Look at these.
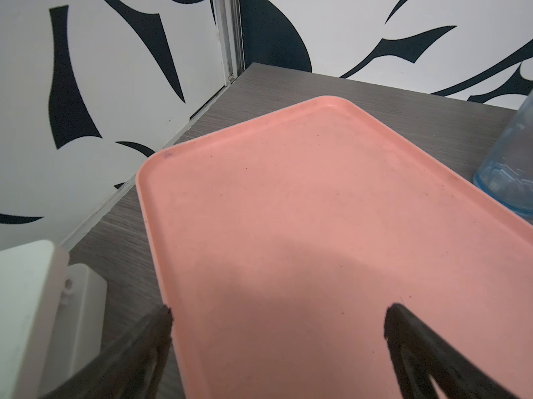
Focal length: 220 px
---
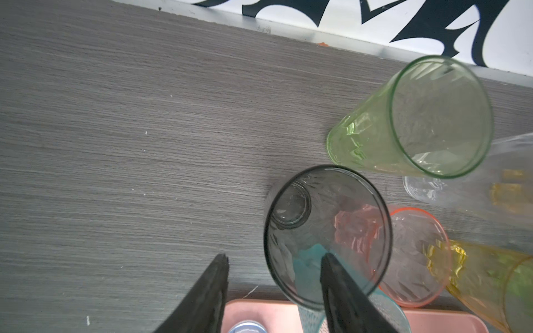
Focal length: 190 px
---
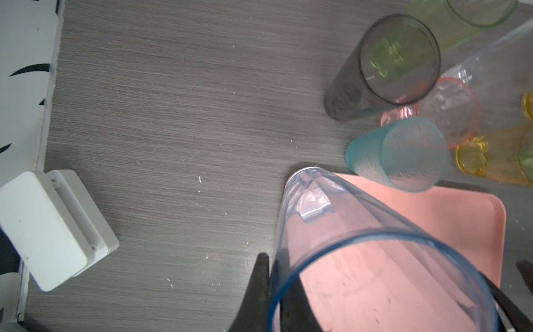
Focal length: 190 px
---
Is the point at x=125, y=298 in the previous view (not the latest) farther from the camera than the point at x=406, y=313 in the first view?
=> yep
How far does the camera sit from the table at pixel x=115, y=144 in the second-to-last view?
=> approximately 233 mm
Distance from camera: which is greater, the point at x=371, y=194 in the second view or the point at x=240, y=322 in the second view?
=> the point at x=240, y=322 in the second view
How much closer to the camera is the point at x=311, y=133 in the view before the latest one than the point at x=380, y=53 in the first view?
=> 84 mm
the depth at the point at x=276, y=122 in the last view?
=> approximately 313 mm
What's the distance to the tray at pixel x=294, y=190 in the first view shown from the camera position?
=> approximately 221 mm
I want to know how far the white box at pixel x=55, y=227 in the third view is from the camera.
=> approximately 242 mm
